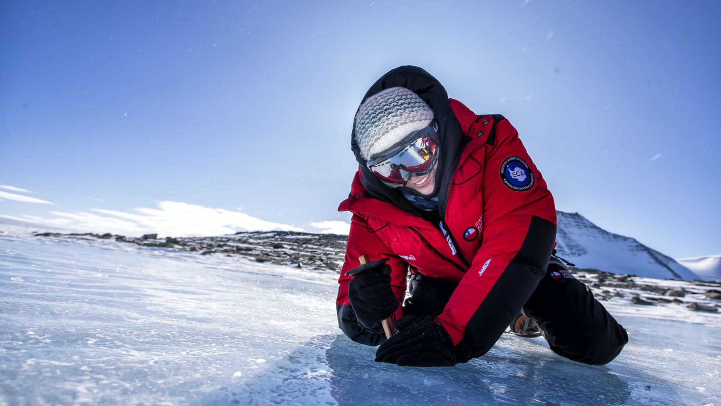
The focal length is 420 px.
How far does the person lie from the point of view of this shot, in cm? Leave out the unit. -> 106.1
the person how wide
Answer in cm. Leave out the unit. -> 58.8
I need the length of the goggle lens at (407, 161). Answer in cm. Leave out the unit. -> 16.0
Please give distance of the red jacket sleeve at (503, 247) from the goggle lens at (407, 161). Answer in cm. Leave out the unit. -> 29.3
